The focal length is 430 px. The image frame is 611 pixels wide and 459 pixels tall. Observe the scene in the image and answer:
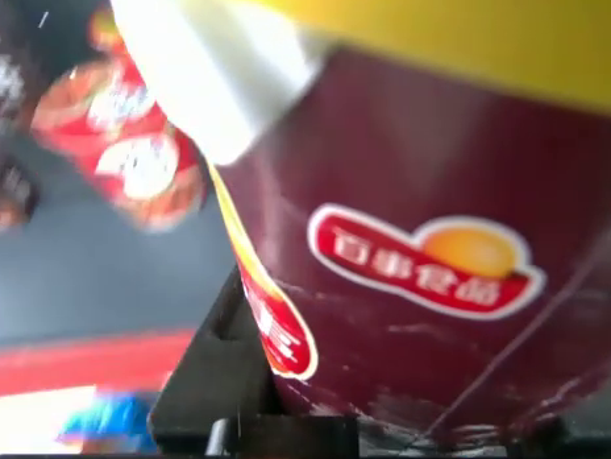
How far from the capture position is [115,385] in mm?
324

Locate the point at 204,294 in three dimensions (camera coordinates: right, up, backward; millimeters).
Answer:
(-72, -47, -320)

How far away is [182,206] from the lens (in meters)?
0.346

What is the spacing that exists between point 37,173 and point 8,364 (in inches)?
7.25

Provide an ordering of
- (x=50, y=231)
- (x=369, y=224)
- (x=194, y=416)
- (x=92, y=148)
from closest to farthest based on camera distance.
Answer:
(x=369, y=224) → (x=194, y=416) → (x=92, y=148) → (x=50, y=231)

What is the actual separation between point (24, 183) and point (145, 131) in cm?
16.7

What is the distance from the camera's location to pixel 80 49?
43.8 centimetres

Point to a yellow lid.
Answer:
[544,41]

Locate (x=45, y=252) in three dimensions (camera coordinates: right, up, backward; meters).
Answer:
(-0.204, -0.018, -0.361)

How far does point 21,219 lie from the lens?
37.8cm

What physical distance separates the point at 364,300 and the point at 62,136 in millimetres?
291

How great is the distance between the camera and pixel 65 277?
1.130 ft

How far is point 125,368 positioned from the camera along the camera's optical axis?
0.314m

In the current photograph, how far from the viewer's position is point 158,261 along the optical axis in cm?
34.3

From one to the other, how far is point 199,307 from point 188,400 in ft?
0.824

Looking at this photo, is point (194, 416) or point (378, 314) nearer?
point (378, 314)

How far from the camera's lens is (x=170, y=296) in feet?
1.061

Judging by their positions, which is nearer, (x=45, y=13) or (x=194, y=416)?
(x=194, y=416)
